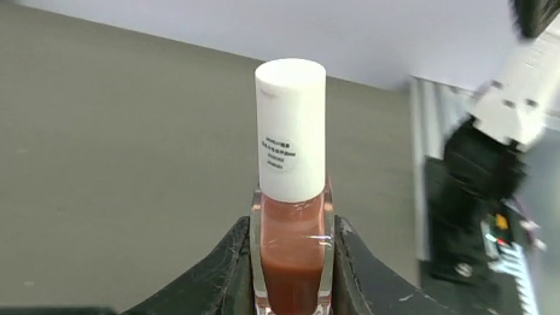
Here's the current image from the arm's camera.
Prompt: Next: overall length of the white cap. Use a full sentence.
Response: In the real world, the longest dimension of the white cap is about 3.3 centimeters.

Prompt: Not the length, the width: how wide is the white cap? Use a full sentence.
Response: The width across the white cap works out to 1.5 centimeters.

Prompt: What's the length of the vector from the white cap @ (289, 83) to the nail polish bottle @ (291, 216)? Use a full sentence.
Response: The 3D distance between the white cap @ (289, 83) and the nail polish bottle @ (291, 216) comes to 3.2 centimeters.

